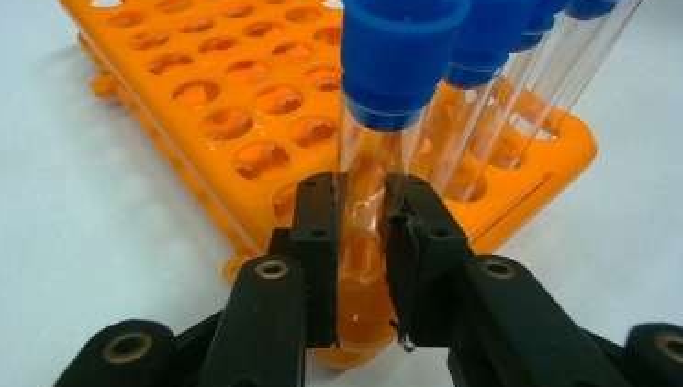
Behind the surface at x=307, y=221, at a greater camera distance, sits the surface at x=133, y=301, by 0.065 m.
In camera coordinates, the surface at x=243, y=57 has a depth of 0.165 m.
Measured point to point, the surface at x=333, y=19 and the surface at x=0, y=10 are 0.252 m apart.
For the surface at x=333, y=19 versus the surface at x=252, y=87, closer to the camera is the surface at x=252, y=87.
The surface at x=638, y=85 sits 0.250 m from the camera.
